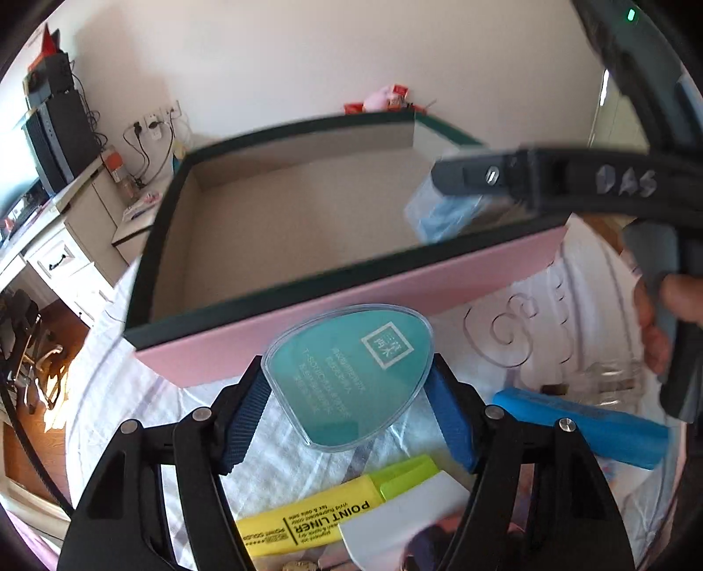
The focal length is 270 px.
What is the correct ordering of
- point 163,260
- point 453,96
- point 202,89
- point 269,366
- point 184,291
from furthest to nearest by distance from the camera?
point 453,96 → point 202,89 → point 184,291 → point 163,260 → point 269,366

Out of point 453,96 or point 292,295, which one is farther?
point 453,96

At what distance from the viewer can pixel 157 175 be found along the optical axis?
0.954m

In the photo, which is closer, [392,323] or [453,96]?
[392,323]

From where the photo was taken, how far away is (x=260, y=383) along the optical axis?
98mm

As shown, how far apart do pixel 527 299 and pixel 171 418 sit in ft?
0.816

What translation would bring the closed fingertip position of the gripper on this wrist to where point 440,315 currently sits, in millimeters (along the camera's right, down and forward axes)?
(60, -18, 32)

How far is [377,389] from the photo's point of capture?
0.092 metres

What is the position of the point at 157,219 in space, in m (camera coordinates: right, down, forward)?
(-0.136, -0.050, 0.156)

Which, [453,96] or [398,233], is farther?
[453,96]

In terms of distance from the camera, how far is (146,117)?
29.58 inches

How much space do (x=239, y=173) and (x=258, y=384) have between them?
258 millimetres

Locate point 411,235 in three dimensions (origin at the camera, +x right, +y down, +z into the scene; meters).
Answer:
(0.052, -0.042, 0.205)

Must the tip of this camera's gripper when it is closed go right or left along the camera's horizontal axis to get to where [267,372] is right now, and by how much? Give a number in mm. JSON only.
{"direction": "left", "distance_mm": 29}

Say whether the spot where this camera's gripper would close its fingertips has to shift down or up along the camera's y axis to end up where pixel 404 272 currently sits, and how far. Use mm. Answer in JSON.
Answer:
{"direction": "up", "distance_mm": 42}

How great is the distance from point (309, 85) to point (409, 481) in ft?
4.377

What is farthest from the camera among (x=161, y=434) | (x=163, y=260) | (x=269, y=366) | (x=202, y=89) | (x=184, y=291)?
(x=202, y=89)

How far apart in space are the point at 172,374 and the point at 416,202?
0.545 feet

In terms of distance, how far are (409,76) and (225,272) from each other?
142.7cm

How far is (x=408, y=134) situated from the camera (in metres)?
0.299

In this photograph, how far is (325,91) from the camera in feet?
3.281

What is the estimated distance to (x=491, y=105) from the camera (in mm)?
1251

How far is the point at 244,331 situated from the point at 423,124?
0.305 meters

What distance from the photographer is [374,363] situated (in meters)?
0.099

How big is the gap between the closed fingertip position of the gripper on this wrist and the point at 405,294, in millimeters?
44

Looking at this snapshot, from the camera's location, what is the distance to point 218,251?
20.3cm

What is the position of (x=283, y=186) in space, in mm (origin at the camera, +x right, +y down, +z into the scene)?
(-64, -107, 263)
